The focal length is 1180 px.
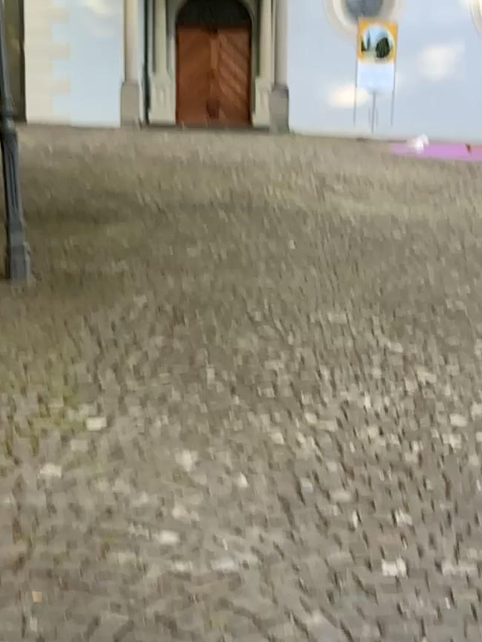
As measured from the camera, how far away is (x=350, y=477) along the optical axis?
408cm

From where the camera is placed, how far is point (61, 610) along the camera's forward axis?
3.02 meters

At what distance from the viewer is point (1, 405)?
4.86 meters

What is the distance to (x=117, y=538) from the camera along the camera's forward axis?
11.5 ft

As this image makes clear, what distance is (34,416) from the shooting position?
4761 mm

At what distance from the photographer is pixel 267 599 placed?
3.08 meters

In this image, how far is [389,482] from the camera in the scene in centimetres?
402
